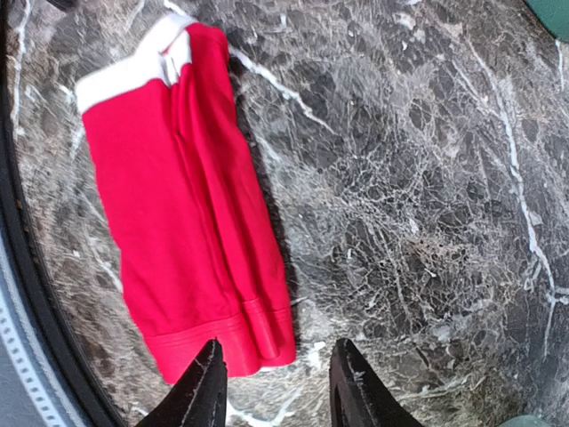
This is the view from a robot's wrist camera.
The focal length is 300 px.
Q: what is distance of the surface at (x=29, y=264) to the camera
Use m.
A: 0.206
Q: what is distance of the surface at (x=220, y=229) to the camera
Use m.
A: 0.153
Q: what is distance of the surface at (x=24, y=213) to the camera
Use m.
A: 0.209
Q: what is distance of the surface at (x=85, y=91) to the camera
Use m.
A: 0.158
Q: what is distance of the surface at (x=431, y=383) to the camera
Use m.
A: 0.155
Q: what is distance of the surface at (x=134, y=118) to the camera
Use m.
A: 0.155
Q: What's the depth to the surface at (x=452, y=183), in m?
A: 0.158
